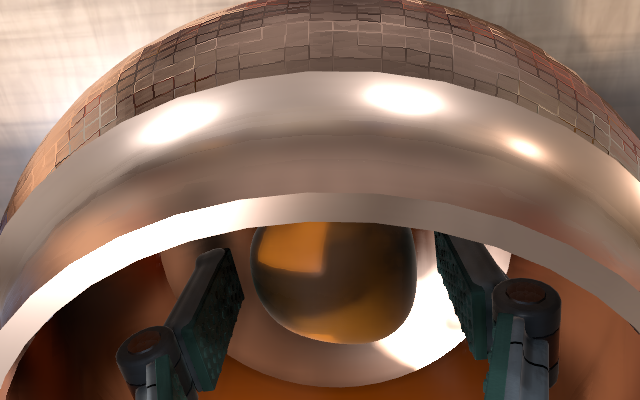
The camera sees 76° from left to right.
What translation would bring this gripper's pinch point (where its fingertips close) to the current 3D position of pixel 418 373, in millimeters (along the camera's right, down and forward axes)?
(40, 53, 32)

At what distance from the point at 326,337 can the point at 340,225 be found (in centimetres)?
4.1

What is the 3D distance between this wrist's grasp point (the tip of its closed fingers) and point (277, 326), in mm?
57

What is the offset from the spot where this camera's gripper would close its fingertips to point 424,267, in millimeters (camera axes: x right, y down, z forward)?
(42, 4, 29)

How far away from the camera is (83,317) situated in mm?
140

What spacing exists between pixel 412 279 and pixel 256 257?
0.06 m

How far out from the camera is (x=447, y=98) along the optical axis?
0.06 metres

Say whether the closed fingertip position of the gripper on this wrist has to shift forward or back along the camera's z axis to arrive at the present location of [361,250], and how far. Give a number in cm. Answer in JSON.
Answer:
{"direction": "back", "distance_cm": 2.2}

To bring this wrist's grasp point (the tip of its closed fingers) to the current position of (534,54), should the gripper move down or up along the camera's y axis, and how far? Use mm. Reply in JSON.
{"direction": "up", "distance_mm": 54}

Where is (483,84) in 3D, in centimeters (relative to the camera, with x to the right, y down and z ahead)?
(2.7, -1.9, 6.7)

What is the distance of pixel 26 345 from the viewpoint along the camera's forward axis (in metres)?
0.06

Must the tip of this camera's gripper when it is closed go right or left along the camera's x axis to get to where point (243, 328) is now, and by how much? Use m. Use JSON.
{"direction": "left", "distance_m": 0.041}

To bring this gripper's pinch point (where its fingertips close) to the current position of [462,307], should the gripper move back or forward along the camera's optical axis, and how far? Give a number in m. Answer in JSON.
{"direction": "back", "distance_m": 0.032}

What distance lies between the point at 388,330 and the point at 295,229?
5.1 cm

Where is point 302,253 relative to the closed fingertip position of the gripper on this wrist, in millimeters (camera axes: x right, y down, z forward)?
(-11, -9, -19)

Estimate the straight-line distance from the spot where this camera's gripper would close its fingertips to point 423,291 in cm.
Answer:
5.4

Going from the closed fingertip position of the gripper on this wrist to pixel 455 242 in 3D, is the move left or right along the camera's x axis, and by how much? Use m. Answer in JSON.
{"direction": "right", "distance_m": 0.039}

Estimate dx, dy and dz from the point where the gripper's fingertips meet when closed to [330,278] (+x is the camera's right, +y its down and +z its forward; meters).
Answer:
(-0.002, -0.001, -0.023)

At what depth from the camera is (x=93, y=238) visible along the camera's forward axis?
0.06 metres

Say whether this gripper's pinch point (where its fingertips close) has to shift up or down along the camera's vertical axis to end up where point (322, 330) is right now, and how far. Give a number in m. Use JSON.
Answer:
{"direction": "down", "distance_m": 0.018}
